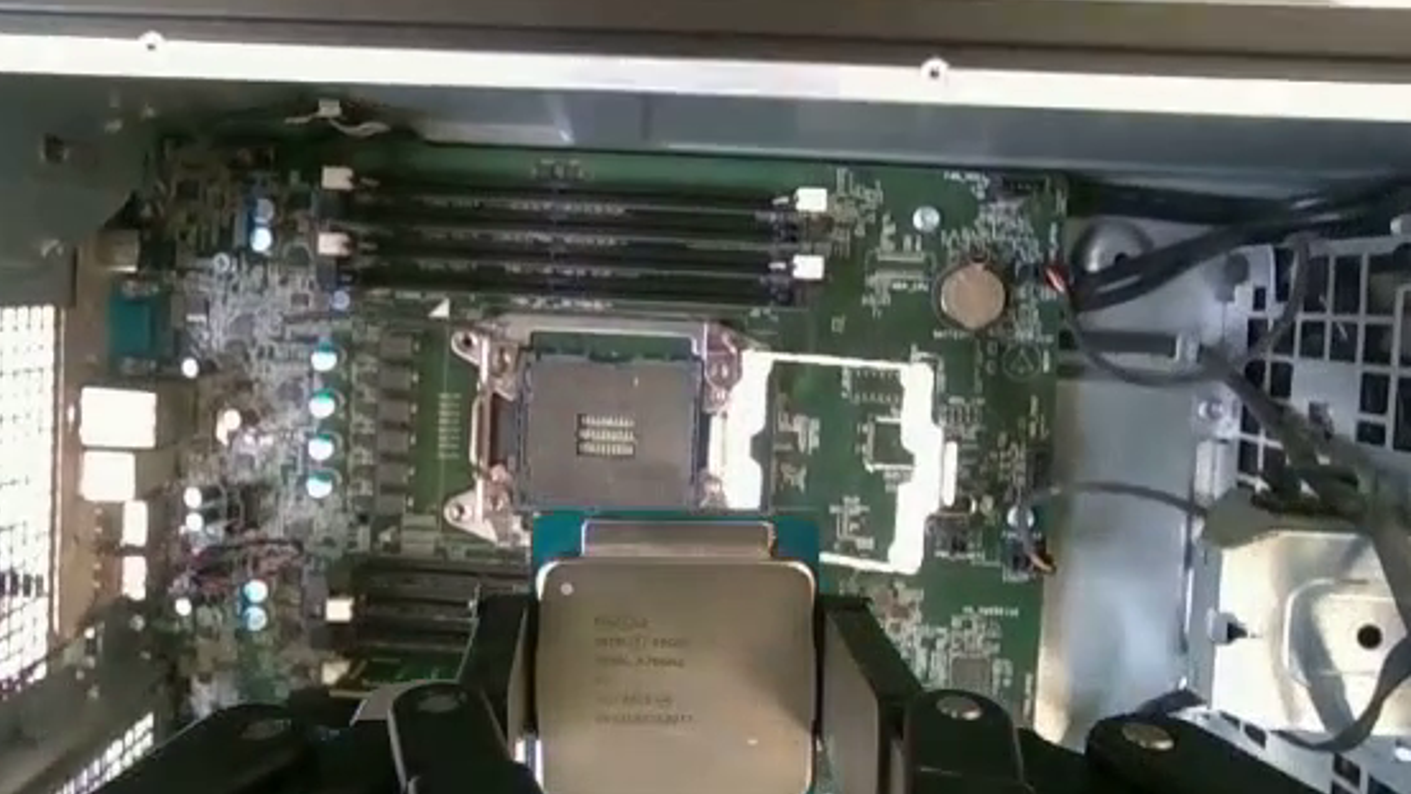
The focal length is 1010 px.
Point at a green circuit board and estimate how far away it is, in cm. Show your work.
Pixel: (552, 330)
Opposite edges: (201, 391), (1043, 446)
Size in the image = √((1043 − 201)² + (446 − 391)²) = 844 px
Actual size ≈ 27.5 cm
Depth = focal length × actual size ÷ size in the image = 1010 × 27.5 ÷ 844 = 32.9 cm
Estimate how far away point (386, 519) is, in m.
0.332
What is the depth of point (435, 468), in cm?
33.0
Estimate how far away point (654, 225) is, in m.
0.323
